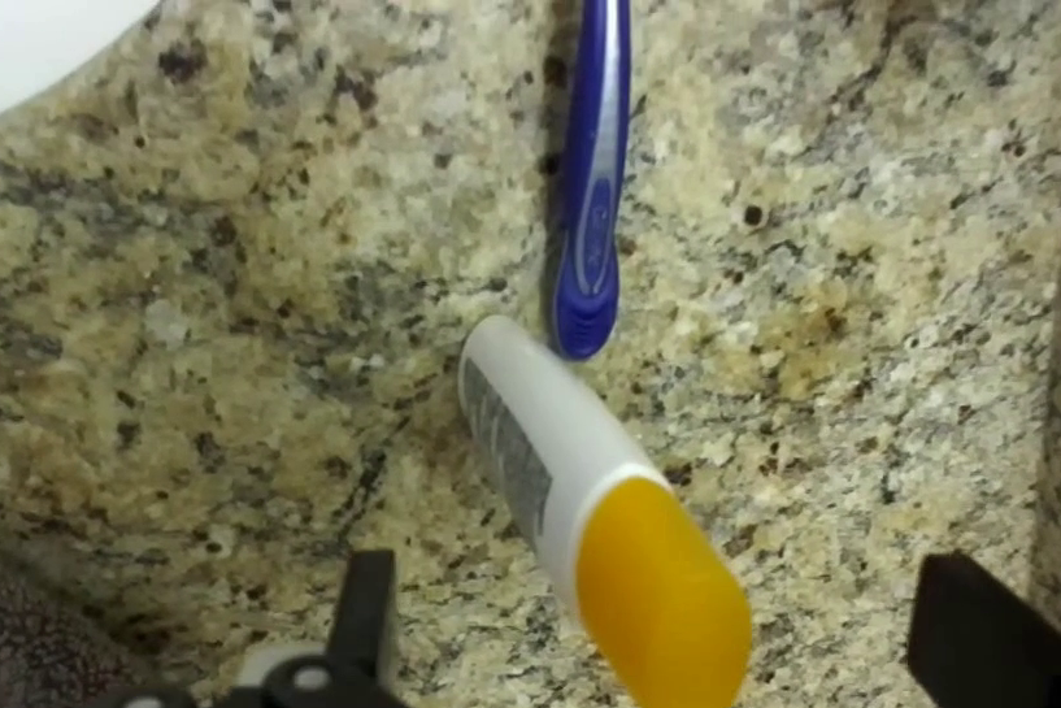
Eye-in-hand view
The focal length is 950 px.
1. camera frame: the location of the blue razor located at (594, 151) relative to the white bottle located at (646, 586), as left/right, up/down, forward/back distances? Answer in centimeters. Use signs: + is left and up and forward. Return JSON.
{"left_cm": 0, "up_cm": 8, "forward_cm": 5}
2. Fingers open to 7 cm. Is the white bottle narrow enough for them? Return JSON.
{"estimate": true}
